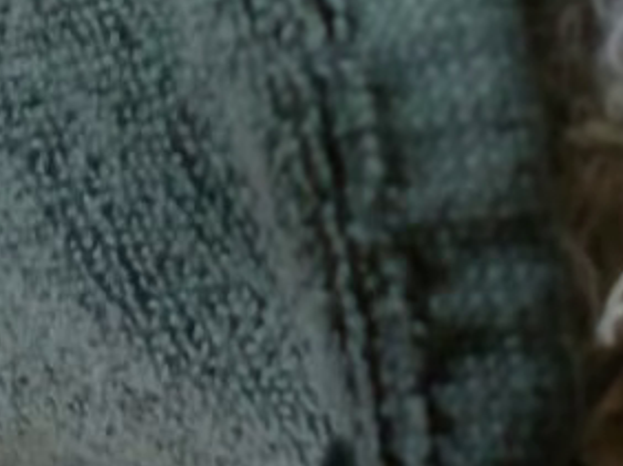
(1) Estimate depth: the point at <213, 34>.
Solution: 122 mm
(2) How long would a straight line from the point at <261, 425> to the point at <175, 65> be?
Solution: 40 mm
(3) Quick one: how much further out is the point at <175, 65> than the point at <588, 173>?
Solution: 26 mm
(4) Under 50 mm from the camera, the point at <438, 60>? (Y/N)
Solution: N
